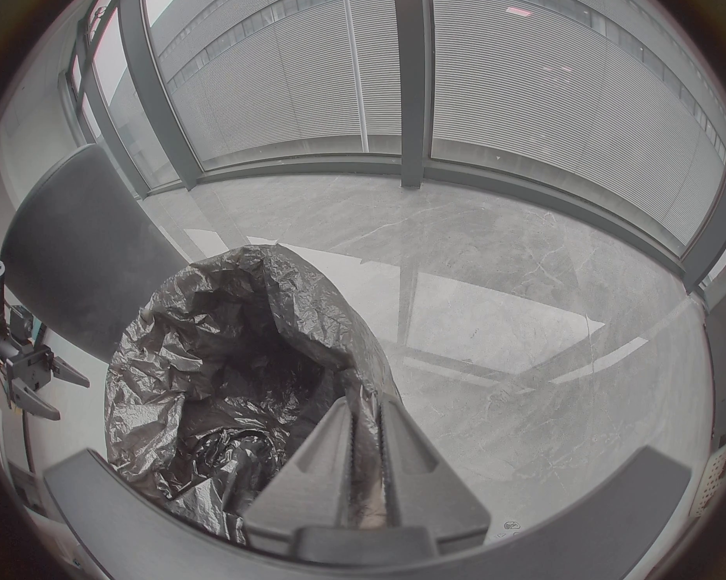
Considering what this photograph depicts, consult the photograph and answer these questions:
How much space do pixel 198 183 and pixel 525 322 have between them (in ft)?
5.95

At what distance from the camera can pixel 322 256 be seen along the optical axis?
0.48 m

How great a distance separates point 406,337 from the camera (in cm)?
33.5

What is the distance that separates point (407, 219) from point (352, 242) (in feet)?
0.54

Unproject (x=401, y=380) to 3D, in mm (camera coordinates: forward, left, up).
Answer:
(296, -60, -141)

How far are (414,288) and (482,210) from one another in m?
0.35

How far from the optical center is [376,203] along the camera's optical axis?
592mm

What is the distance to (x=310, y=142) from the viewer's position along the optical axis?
737mm

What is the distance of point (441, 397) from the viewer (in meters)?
0.27

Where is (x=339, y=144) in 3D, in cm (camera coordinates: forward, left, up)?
(70.8, 9.7, 58.8)

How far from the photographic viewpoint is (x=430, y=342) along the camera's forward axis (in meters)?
0.32

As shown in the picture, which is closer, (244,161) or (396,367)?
(396,367)

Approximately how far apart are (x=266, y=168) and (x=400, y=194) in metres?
0.70

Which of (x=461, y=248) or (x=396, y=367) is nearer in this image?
(x=396, y=367)

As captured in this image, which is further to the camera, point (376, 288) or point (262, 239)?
point (262, 239)

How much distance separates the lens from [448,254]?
431 mm

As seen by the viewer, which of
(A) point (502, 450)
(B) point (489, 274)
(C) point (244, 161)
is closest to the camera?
(A) point (502, 450)

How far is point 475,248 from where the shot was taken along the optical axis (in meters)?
0.43

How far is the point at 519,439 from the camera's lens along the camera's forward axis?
0.690 feet

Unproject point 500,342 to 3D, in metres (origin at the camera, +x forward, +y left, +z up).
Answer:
(0.299, -0.235, -0.091)

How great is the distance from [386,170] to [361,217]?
0.908 ft

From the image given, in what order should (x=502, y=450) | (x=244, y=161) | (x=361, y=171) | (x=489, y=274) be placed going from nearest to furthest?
(x=502, y=450), (x=489, y=274), (x=361, y=171), (x=244, y=161)

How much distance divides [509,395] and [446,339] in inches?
5.45
